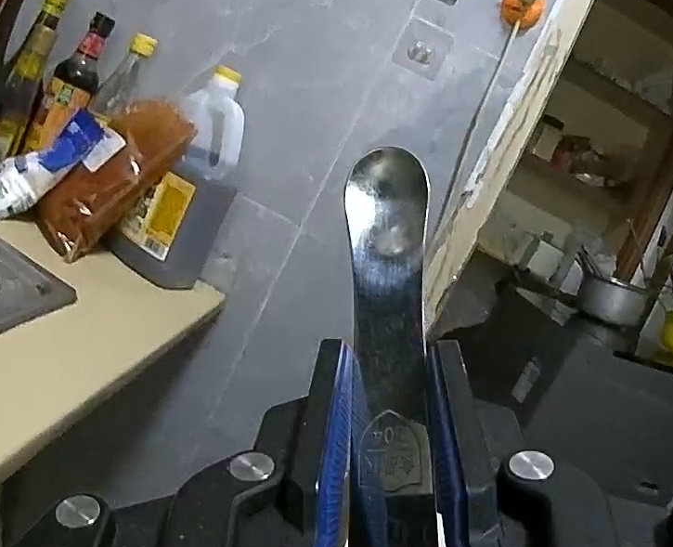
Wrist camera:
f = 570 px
Query: What's the distance from my viewpoint to point 150,248?
A: 24in
B: 49in
Result: A
Query: What's the z-distance of point 49,320 from the camera?
A: 17in
B: 26in
Result: A
Query: Distance between point 150,248 and point 49,320 please
A: 73in
B: 35in
C: 8in
D: 17in
Result: C
Query: Tell me the distance between the camera and point 650,55.
A: 73in
B: 120in
Result: A
Query: Please report how much more distance separates the camera from point 651,68 than from point 55,321.
A: 80in
B: 56in
Result: B
Query: Point 163,152 is how far from the camera?
A: 7in
B: 23in
C: 13in
D: 4in
Result: B
Query: Where along the depth axis is point 514,35, counting from the camera?
A: 25in
B: 37in
C: 78in
D: 53in
Result: A
Query: For the log: distance between point 514,35 and point 163,152?
A: 28in
B: 17in
Result: B
